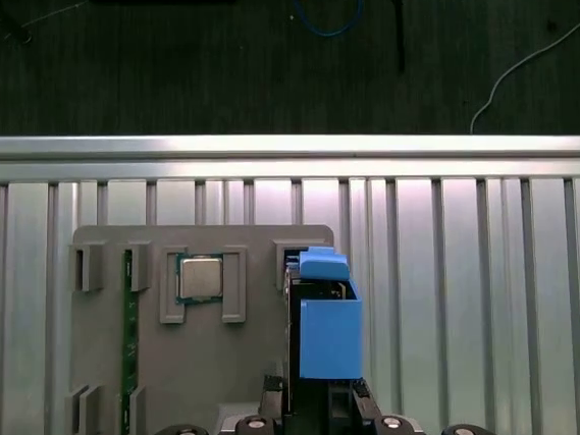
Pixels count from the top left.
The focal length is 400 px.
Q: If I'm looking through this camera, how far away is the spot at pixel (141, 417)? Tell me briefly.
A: 29.9 centimetres.
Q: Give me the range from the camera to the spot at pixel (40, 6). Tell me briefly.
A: It's about 116.7 centimetres away.
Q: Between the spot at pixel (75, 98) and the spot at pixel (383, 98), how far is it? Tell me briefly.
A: Roughly 89.1 centimetres.
